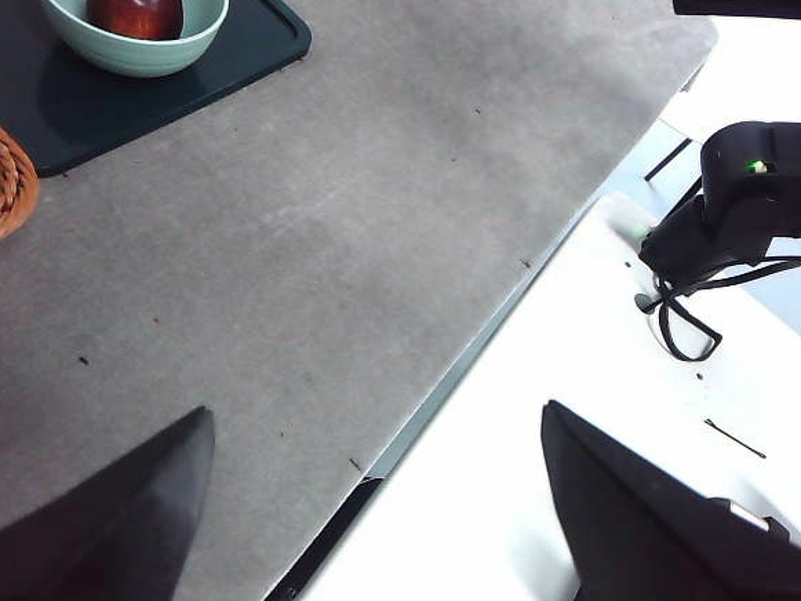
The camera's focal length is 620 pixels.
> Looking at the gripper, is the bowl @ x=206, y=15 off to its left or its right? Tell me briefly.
I'm going with left.
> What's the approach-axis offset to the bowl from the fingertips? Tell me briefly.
Approx. 37.7 centimetres.
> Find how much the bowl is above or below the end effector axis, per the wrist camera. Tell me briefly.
A correction of 8.5 centimetres up.
